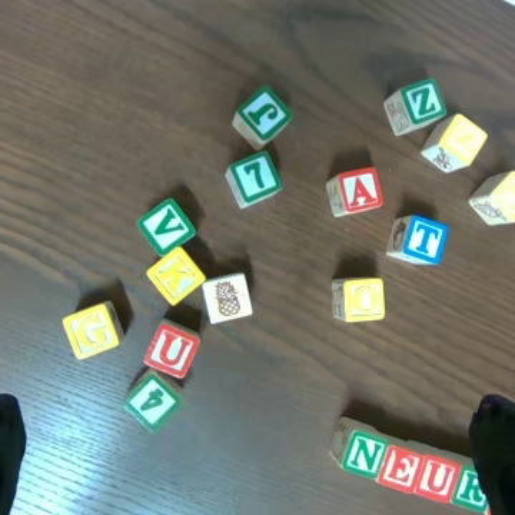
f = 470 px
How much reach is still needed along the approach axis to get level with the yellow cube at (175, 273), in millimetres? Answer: That'd be 212mm.
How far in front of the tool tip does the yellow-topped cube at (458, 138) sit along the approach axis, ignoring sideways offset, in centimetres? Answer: Looks like 28.4cm.
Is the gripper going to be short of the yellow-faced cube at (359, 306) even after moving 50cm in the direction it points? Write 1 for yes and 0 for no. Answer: 0
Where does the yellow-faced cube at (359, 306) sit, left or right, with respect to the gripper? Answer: Should be right.
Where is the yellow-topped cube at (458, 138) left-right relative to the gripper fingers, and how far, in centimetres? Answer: Roughly 16.2cm right for the yellow-topped cube at (458, 138).
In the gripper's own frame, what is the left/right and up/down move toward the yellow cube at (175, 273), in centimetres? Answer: Move 4.7cm left and 7.8cm down.
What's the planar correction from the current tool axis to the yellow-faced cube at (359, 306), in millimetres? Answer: Go 84mm right and 108mm down.
